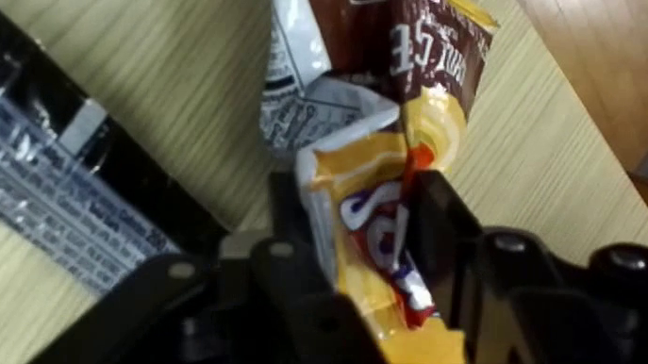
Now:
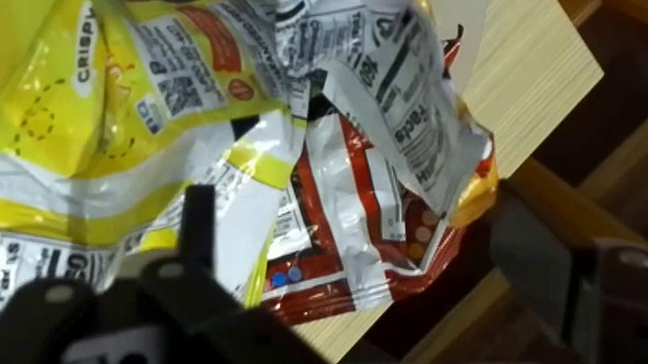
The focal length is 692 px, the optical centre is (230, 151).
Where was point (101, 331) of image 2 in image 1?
on the gripper
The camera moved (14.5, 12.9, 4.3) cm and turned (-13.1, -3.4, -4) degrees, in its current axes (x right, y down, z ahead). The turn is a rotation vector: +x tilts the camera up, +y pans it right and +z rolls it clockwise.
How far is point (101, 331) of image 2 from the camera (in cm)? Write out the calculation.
In image 1: it moves with the camera, so can't triangulate
Depth by eye ≈ 11.4 cm
